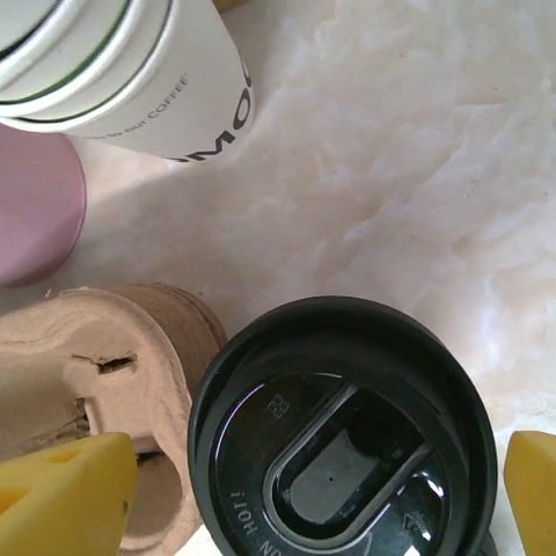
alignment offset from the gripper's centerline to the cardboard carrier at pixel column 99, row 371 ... left: 4.0 inches, down: 2.2 inches
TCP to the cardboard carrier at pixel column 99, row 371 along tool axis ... 4.0 inches
